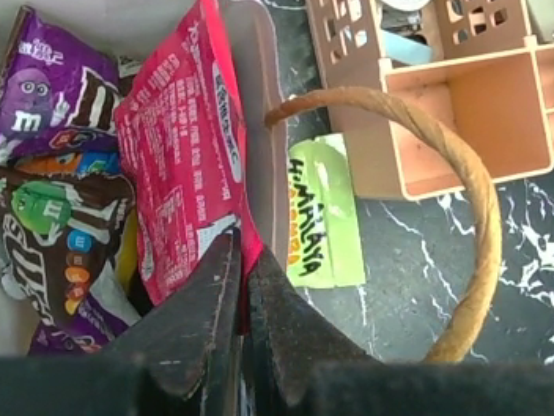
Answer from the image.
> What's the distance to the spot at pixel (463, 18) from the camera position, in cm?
About 36.2 centimeters from the camera.
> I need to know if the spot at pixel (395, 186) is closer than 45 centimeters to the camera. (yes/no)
Yes
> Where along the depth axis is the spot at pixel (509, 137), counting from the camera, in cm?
34.4 centimeters or so.
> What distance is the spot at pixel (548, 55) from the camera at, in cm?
35.0 centimeters, roughly.
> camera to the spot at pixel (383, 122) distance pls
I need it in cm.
Around 30.4 centimeters.
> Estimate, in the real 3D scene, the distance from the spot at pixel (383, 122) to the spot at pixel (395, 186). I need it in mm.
Roughly 32 millimeters in a straight line.
